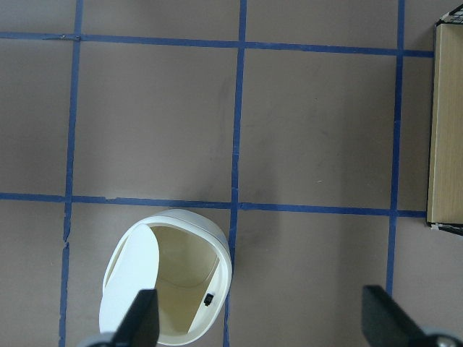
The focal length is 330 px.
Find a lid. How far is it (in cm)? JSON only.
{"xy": [134, 274], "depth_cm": 35.5}
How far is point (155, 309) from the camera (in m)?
0.141
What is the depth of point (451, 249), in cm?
49.8
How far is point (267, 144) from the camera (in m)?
0.494
